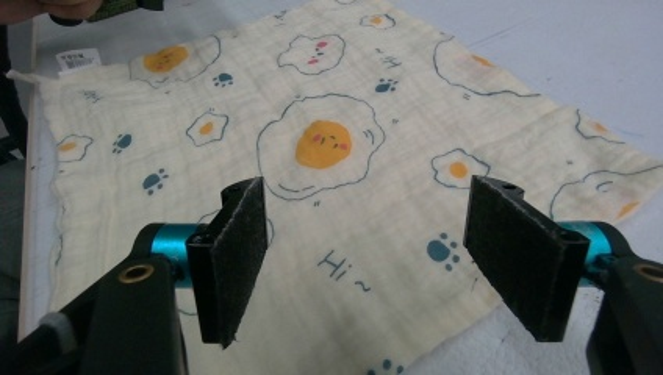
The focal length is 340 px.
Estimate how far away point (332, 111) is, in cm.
21.7
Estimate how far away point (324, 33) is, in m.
0.281
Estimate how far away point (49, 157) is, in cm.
22.0
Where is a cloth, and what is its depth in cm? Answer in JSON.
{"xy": [332, 99], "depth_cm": 22.5}
